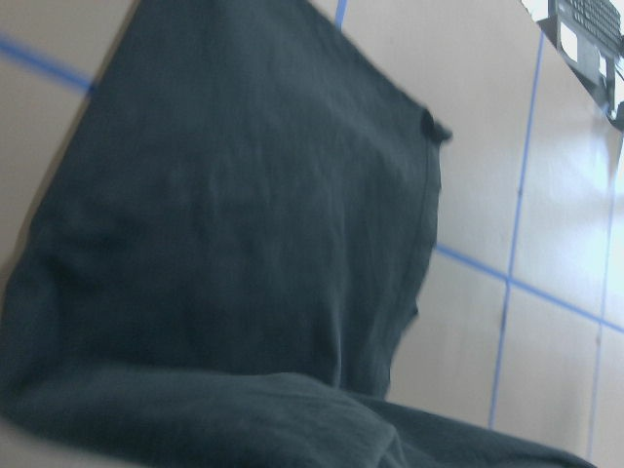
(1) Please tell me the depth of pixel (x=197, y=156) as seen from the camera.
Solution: roughly 32.3cm
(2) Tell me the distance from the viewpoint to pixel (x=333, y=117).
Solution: roughly 41.0cm
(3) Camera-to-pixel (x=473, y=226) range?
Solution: roughly 58.1cm
